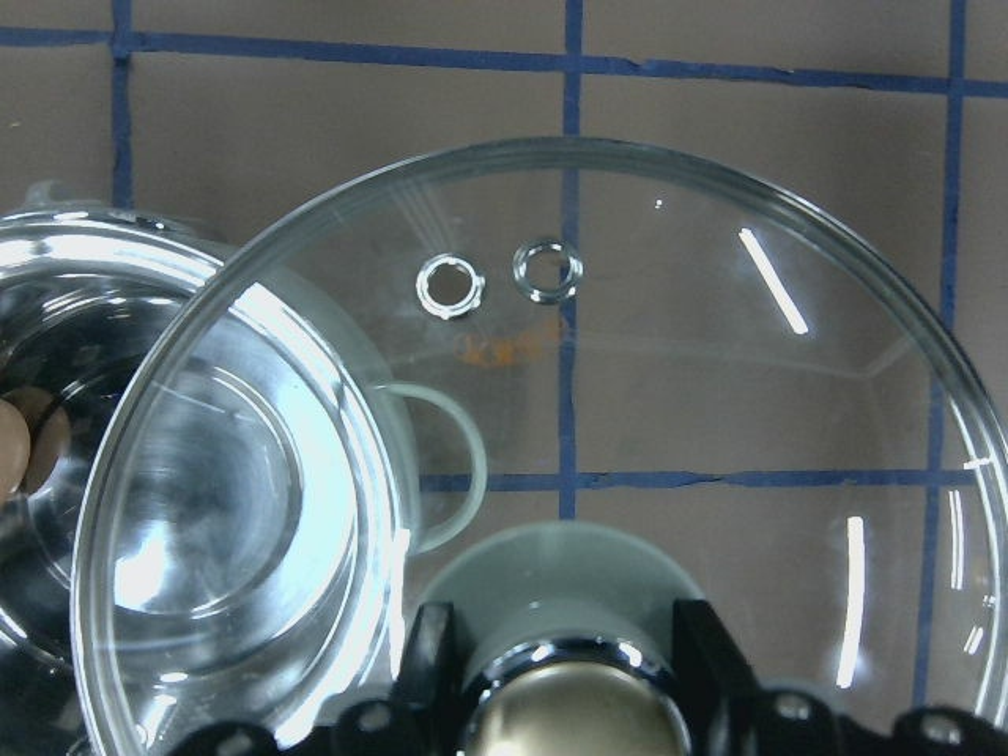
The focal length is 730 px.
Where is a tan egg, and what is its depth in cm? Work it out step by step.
Location: (16, 440)
Opposite edges: (15, 408), (15, 490)
Span in pixels = 490 - 408 = 82 px
Real span: about 3.8 cm
Depth = focal length * real span / span in pixels = 730 * 3.8 / 82 = 33.8 cm
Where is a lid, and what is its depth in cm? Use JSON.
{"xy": [687, 366], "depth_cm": 43.0}
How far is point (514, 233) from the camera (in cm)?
41.3
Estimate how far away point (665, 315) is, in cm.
42.6
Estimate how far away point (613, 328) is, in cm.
42.3
